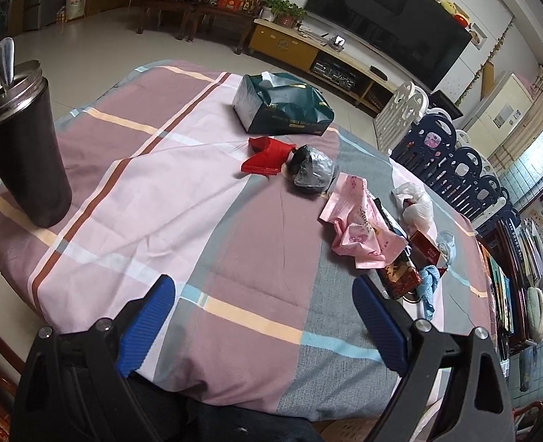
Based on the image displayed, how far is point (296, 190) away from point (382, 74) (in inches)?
95.03

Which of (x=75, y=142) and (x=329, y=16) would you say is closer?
(x=75, y=142)

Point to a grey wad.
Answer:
(313, 168)

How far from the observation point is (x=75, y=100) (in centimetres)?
88.8

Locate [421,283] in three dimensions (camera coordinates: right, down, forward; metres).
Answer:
(0.228, 0.096, 0.293)

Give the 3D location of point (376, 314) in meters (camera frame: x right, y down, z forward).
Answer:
(0.045, 0.040, 0.087)

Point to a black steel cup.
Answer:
(21, 146)

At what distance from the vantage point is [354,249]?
0.866ft

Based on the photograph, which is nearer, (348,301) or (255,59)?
(348,301)

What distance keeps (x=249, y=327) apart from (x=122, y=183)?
0.202 meters

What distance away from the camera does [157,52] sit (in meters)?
1.411

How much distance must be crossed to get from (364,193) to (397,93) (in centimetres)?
203.8

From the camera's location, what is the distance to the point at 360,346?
224mm

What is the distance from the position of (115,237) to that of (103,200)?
1.88 inches

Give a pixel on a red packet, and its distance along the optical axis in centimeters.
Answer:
(267, 153), 27.8 centimeters

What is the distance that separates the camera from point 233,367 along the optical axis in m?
0.169

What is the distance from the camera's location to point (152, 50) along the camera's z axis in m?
1.414

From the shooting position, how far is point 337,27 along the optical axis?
5.613 ft

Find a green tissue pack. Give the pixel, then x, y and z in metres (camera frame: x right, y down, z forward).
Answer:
(282, 106), at (0.018, -0.172, 0.324)

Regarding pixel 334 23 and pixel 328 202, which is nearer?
pixel 328 202

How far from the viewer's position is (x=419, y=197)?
36.0 centimetres
